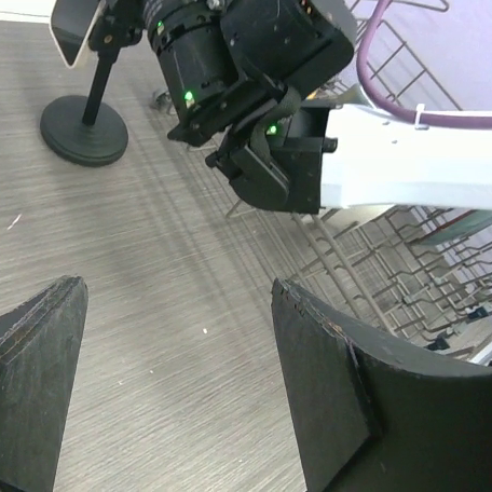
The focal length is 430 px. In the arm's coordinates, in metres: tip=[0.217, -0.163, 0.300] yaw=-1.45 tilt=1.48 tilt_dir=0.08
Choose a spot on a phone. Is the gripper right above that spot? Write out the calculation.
Phone: at (77, 9)
Where the gripper would land: (54, 425)
Gap right in the image ≈ -0.060 m, after correcting for the viewing angle (in raw pixels, the point is right of the landing spot)
Gap up in the image ≈ 0.333 m
Image right, in the arm's axes = (cos(yaw), sin(yaw)) = (cos(-1.45), sin(-1.45)) = (0.121, -0.993)
Image up, in the arm's axes = (-sin(yaw), cos(yaw)) = (0.993, 0.121)
Move = gap right · image right + gap up · image up = -0.060 · (0.121, -0.993) + 0.333 · (0.993, 0.121) = (0.323, 0.100) m
New position = tip + move = (0.217, -0.163) + (0.323, 0.100) = (0.540, -0.063) m
Distance to move = √(0.323² + 0.100²) = 0.338 m
Lined up (within 0.02 m)? 0.338 ≥ 0.02, so no
